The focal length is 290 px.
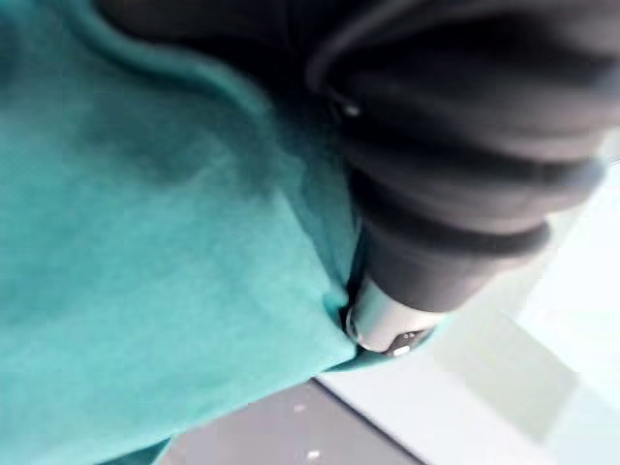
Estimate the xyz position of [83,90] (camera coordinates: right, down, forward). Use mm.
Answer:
(-60, -38, 74)

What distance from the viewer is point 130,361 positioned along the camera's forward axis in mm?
97

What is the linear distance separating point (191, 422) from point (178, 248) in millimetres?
67

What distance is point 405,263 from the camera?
7.3 centimetres

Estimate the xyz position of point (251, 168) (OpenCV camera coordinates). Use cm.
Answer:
(-2.0, -2.2, 8.9)

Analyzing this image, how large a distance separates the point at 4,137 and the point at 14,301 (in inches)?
1.62

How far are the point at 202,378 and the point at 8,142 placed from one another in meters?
0.09

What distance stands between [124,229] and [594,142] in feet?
0.36

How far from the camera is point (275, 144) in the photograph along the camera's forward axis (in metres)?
0.09

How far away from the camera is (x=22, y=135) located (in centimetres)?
7.0

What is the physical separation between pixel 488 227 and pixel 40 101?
12.4cm

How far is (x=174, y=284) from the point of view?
0.303 feet

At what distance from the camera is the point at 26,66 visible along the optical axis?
67mm

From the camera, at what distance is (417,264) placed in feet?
0.23

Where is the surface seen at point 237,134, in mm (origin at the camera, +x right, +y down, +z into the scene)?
(-23, -31, 85)

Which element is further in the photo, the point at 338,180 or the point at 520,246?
the point at 338,180

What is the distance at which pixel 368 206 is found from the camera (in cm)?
7.1

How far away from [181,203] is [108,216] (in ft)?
0.07

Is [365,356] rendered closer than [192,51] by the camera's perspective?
No

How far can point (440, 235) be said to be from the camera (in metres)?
0.07
